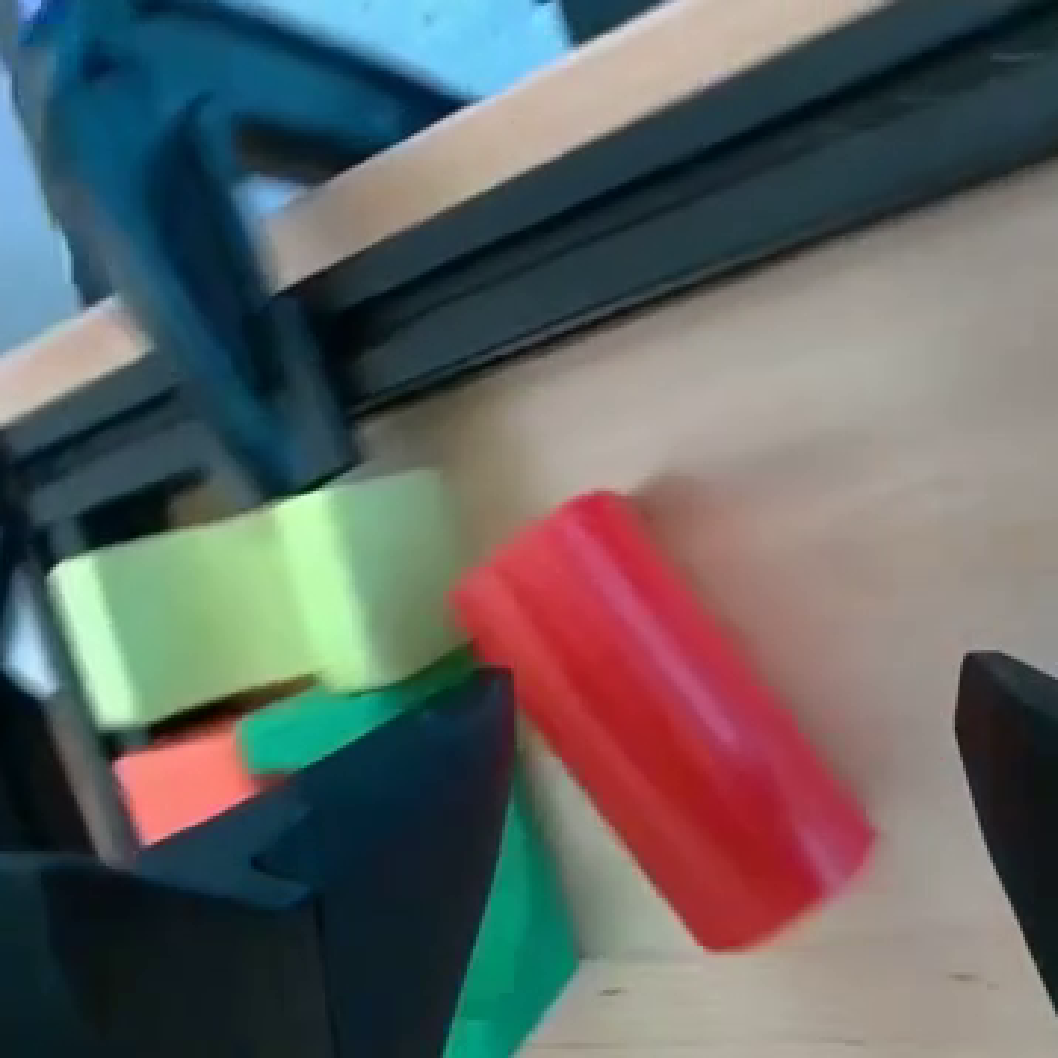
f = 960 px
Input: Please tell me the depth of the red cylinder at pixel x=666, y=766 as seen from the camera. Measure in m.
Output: ~0.125 m
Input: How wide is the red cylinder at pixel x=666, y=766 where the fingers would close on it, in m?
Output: ~0.029 m
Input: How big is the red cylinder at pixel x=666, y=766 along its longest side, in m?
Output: ~0.062 m
